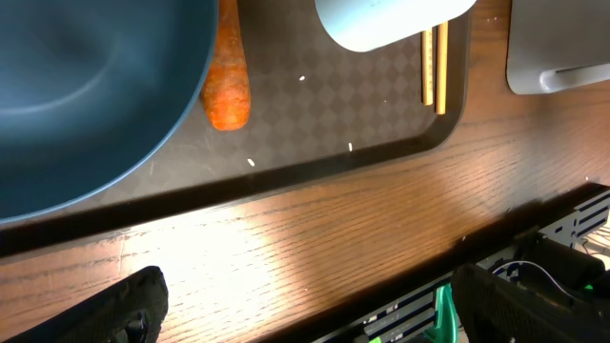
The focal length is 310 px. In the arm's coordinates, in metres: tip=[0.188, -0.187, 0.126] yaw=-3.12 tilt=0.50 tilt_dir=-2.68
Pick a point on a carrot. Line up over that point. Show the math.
Carrot: at (225, 93)
Going straight down, the gripper lands at: (220, 177)
Gap right in the image ≈ 0.000 m
Gap up in the image ≈ 0.056 m
Image right, in the arm's axes = (cos(yaw), sin(yaw)) = (cos(-3.12), sin(-3.12)) = (-1.000, -0.022)
Image up, in the arm's axes = (-sin(yaw), cos(yaw)) = (0.022, -1.000)
Move = gap right * image right + gap up * image up = 0.000 * (-1.000, -0.022) + 0.056 * (0.022, -1.000) = (0.001, -0.056) m
Target = tip + move = (0.188, -0.187) + (0.001, -0.056) = (0.189, -0.243) m
Distance to move = sqrt(0.001^2 + (-0.056)^2) = 0.056 m
Already lined up (within 0.02 m)? 0.056 >= 0.02, so no
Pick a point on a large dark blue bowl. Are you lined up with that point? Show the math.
Large dark blue bowl: at (105, 58)
Going straight down, the gripper lands at: (220, 177)
Gap right in the image ≈ -0.058 m
Gap up in the image ≈ 0.074 m
Image right, in the arm's axes = (cos(yaw), sin(yaw)) = (cos(-3.12), sin(-3.12)) = (-1.000, -0.022)
Image up, in the arm's axes = (-sin(yaw), cos(yaw)) = (0.022, -1.000)
Move = gap right * image right + gap up * image up = -0.058 * (-1.000, -0.022) + 0.074 * (0.022, -1.000) = (0.060, -0.073) m
Target = tip + move = (0.188, -0.187) + (0.060, -0.073) = (0.248, -0.260) m
Distance to move = sqrt(0.060^2 + (-0.073)^2) = 0.094 m
Lined up (within 0.02 m)? 0.094 >= 0.02, so no
